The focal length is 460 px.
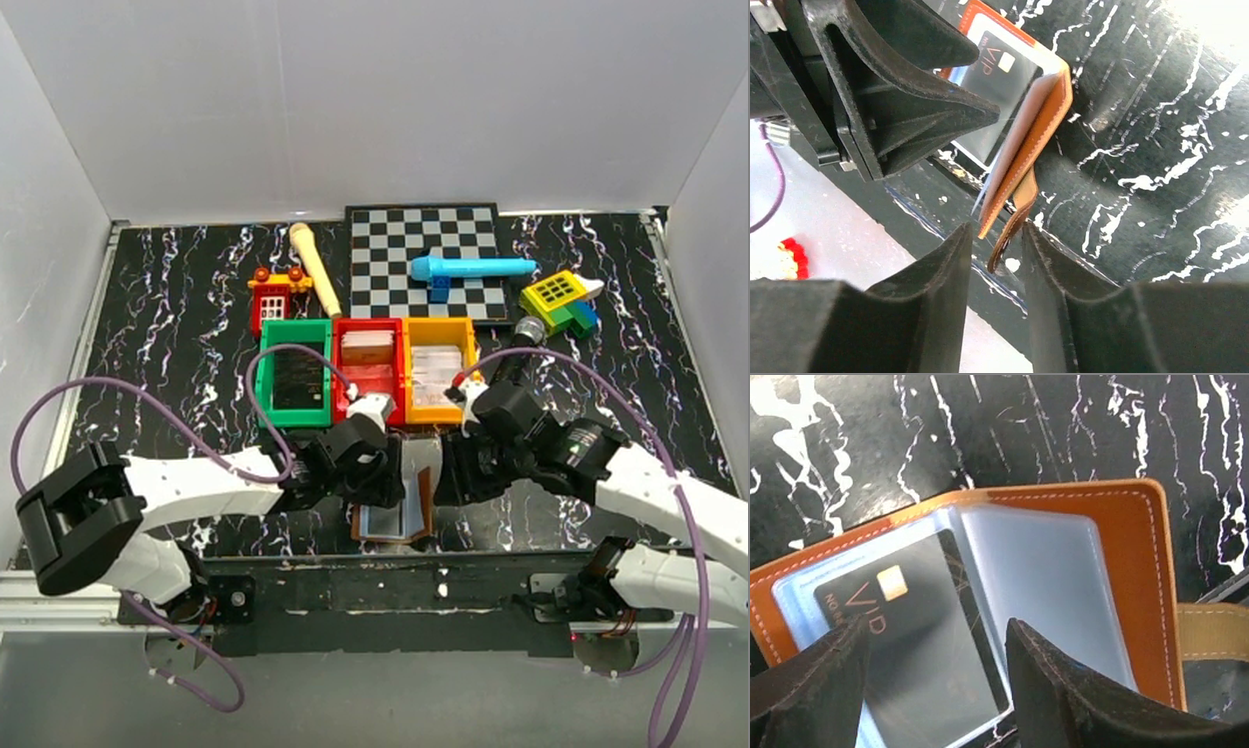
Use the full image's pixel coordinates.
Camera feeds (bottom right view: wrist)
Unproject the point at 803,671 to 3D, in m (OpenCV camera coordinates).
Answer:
(-0.041, 0.023, 0.090)

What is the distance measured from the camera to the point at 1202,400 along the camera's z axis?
22.9 centimetres

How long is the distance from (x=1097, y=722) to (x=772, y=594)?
4.50 inches

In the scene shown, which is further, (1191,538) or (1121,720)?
(1191,538)

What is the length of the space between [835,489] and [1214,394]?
185mm

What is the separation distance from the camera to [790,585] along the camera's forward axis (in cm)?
14.2

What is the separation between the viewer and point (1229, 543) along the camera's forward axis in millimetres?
265

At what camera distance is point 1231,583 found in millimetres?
274

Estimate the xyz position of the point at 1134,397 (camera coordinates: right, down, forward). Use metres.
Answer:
(0.058, -0.071, 0.208)

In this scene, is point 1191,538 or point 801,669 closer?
point 801,669

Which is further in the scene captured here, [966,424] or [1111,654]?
[966,424]

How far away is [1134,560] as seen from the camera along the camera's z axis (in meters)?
0.134

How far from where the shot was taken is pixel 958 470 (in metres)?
0.173

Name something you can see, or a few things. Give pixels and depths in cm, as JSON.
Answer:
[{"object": "black credit card", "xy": [911, 640], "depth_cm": 16.7}]

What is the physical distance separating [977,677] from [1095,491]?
0.094m

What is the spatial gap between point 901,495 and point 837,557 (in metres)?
0.033

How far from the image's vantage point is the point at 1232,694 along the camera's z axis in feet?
0.996

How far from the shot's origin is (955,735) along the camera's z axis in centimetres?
18.7
